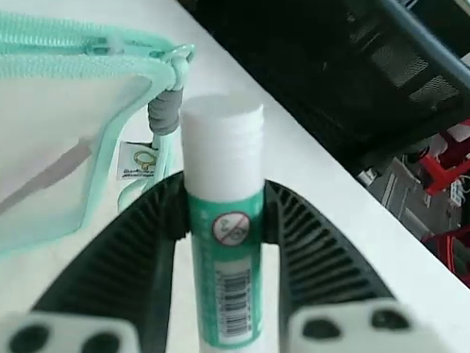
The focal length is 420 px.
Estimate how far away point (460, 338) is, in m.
0.512
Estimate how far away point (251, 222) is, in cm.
12.3
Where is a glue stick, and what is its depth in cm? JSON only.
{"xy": [224, 223], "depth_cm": 12.0}
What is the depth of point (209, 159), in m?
0.114
